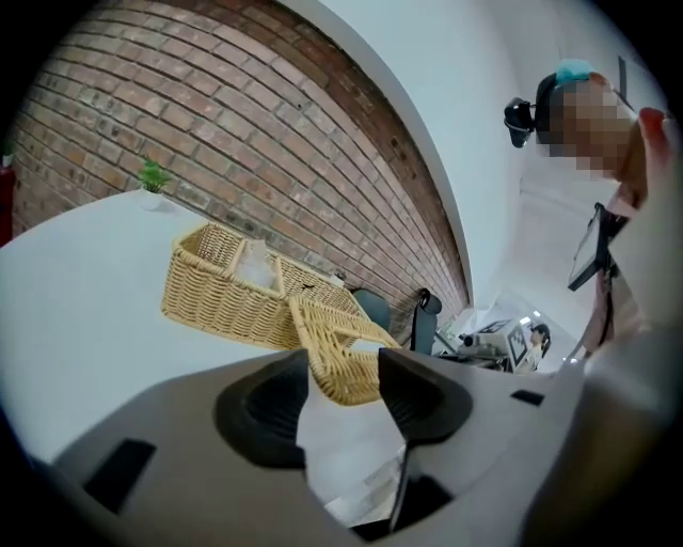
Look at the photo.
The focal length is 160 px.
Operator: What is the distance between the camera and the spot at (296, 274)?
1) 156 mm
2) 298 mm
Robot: 2)
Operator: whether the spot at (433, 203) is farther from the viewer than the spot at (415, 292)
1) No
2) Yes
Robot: 1)
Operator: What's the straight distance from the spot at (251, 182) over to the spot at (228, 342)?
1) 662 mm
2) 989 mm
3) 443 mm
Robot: 3)
